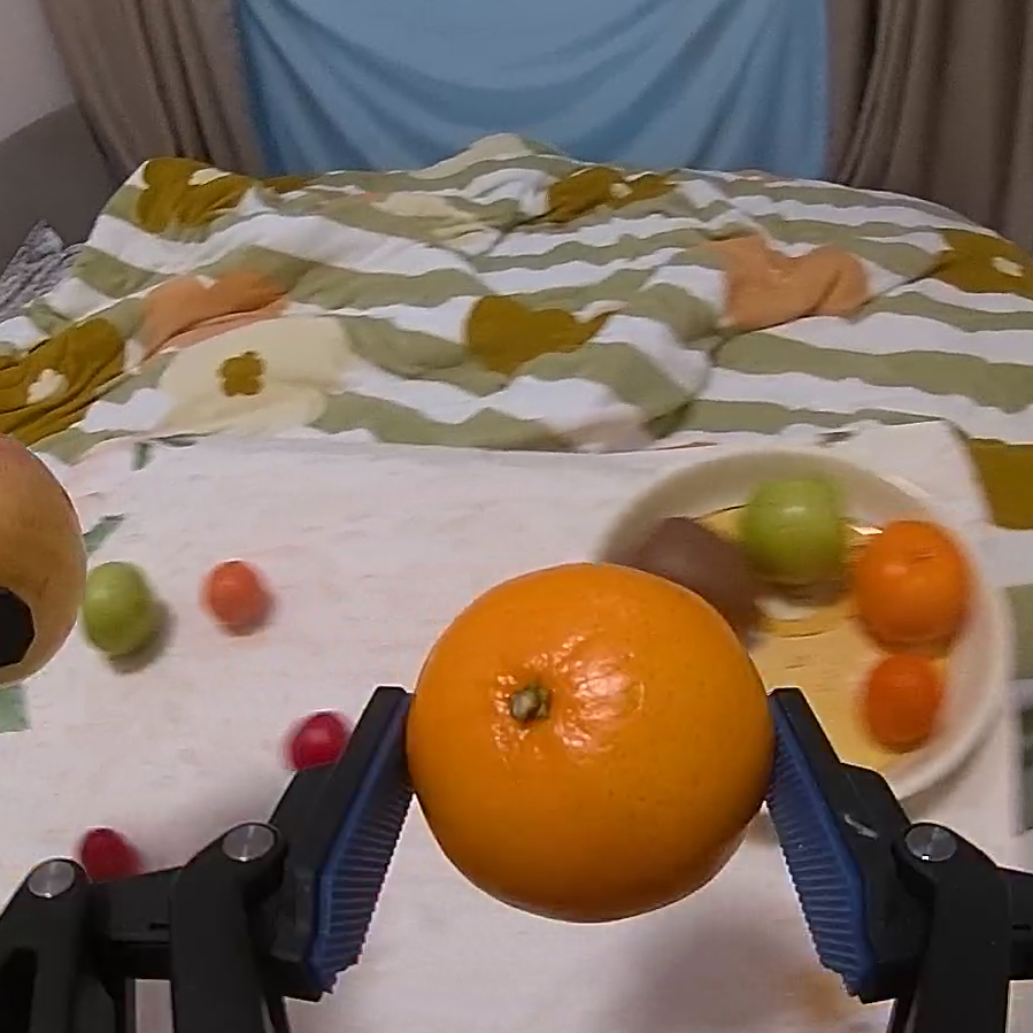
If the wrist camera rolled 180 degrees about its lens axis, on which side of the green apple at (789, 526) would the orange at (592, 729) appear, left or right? right
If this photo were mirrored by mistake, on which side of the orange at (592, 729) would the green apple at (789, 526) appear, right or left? left
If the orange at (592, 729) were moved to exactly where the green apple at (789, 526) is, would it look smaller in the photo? yes
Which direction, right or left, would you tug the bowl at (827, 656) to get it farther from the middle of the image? right
